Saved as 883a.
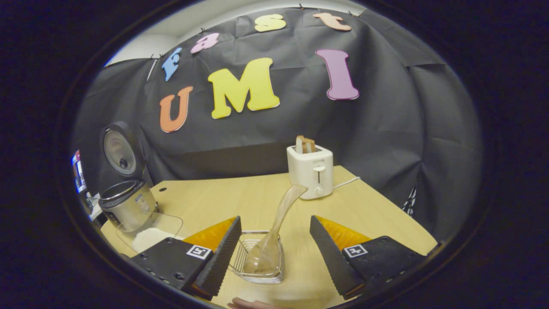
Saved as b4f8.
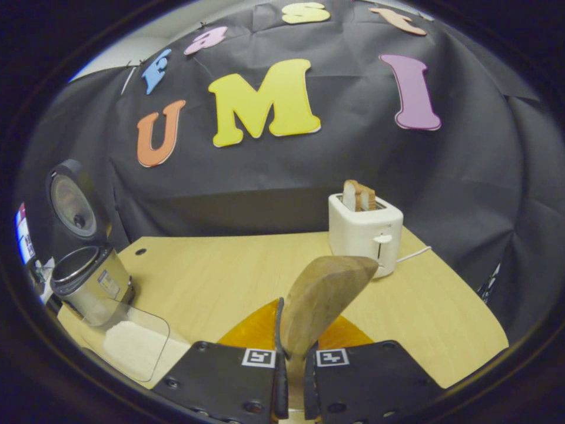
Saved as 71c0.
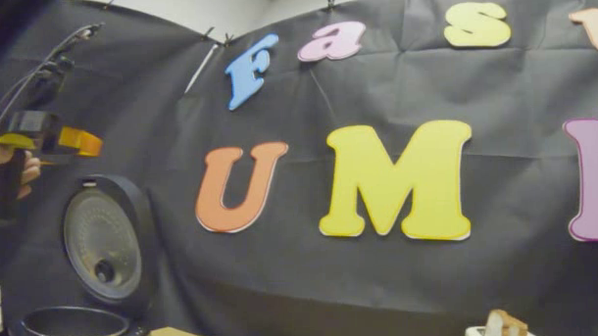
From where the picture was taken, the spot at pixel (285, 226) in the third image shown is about 0.826 meters away.
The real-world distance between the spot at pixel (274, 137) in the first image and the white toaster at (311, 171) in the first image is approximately 0.290 meters.
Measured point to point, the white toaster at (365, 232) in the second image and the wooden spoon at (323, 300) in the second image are 0.285 meters apart.
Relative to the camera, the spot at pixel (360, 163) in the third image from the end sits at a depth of 0.578 meters.
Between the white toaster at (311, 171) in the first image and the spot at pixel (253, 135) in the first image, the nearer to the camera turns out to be the white toaster at (311, 171) in the first image.
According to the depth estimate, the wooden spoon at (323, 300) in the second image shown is 0.071 meters from the camera.
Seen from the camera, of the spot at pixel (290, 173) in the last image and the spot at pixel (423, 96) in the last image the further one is the spot at pixel (290, 173) in the last image.
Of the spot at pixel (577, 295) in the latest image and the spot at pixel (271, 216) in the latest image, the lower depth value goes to the spot at pixel (577, 295) in the latest image.
